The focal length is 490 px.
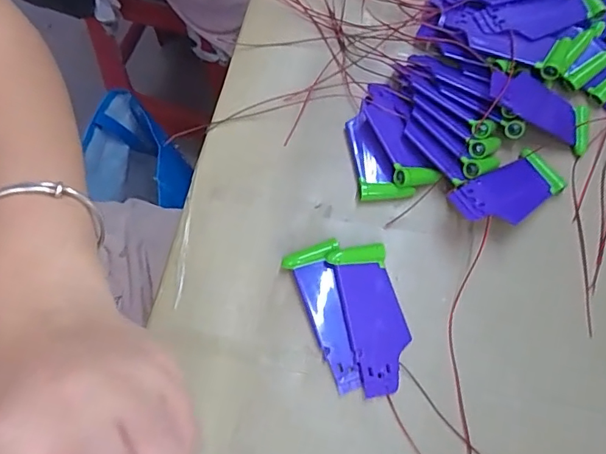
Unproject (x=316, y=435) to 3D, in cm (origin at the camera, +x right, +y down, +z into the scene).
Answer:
(0.8, 12.0, 27.9)

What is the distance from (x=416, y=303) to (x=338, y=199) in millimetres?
88

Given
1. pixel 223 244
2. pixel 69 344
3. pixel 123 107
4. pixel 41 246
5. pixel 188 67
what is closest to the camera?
pixel 69 344

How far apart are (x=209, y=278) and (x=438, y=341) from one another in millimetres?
149

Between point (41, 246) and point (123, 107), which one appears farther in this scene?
point (123, 107)

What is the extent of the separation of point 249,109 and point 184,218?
9.5 cm

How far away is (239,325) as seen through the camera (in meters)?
0.302

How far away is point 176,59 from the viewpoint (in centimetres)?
139.9

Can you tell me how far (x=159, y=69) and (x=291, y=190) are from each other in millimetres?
1174

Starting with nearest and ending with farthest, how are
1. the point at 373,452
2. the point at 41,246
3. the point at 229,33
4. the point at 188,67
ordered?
the point at 41,246
the point at 373,452
the point at 229,33
the point at 188,67

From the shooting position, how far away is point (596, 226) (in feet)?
1.066

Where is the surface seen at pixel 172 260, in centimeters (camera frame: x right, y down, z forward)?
(-8.5, 2.2, 31.7)

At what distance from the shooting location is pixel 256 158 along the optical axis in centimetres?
34.8

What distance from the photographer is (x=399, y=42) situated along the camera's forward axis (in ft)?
1.237

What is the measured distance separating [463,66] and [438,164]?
88mm

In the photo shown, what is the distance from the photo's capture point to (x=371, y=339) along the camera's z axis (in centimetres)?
29.1

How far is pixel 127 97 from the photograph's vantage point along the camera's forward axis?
86.1 cm

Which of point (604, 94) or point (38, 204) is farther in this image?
point (604, 94)

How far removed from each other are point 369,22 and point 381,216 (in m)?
0.165

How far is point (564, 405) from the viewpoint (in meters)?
0.282

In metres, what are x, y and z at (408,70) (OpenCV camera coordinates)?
(0.078, -0.117, 0.361)

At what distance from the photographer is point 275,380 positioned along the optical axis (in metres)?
0.290

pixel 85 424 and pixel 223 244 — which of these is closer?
pixel 85 424
